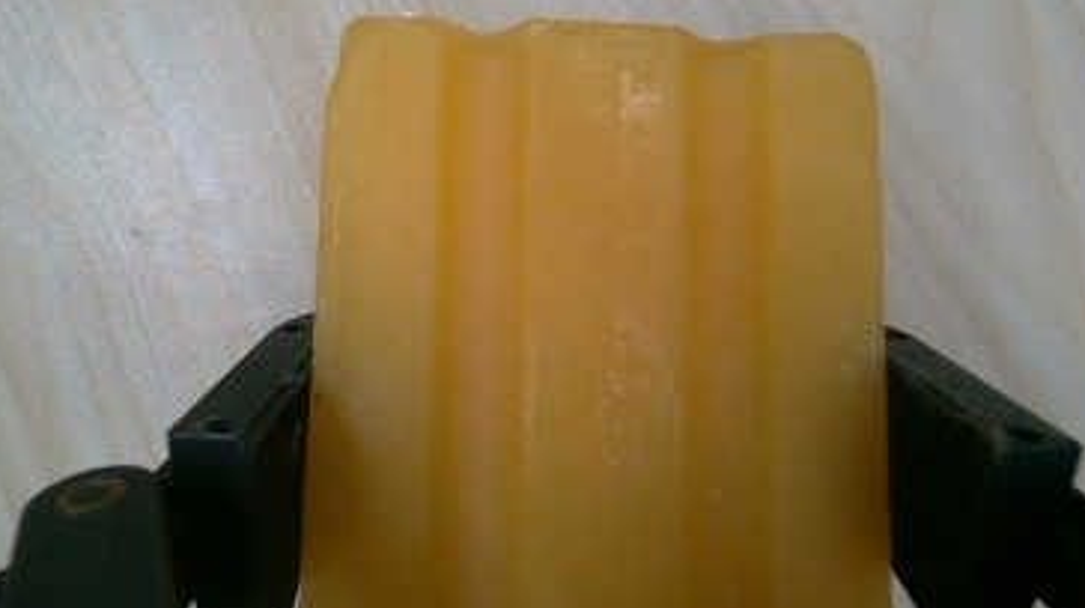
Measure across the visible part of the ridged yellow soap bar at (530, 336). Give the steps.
Physical span ≈ 6.6 cm
Opposite edges: (314, 336), (883, 336)
Apparent span = 883 − 314 = 569 px
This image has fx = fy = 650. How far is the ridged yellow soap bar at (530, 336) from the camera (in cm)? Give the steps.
Depth = focal length × physical span ÷ apparent span = 650 × 6.6 ÷ 569 = 7.5 cm
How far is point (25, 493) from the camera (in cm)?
10.7
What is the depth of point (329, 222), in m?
0.075
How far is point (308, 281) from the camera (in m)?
0.112
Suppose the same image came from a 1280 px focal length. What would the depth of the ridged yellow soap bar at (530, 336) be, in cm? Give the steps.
Depth = focal length × physical span ÷ apparent span = 1280 × 6.6 ÷ 569 = 14.8 cm
